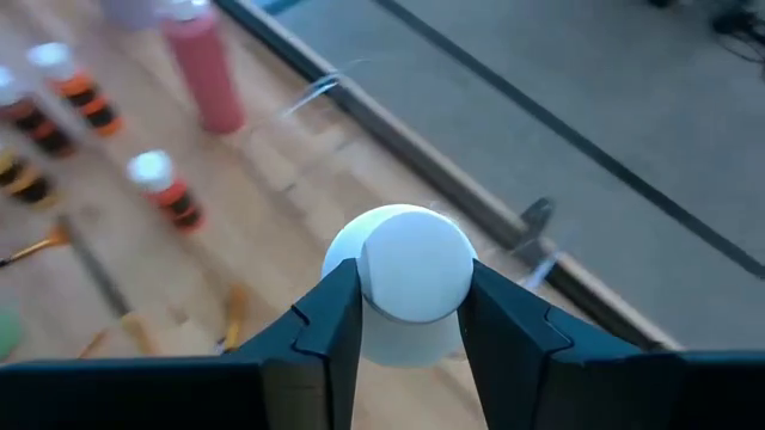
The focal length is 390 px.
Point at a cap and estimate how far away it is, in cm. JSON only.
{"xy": [150, 166], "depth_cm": 30.7}
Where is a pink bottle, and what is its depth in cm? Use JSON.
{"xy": [189, 19], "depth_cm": 32.5}
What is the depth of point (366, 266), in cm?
9.4
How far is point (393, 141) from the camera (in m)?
0.452
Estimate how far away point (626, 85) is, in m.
1.819
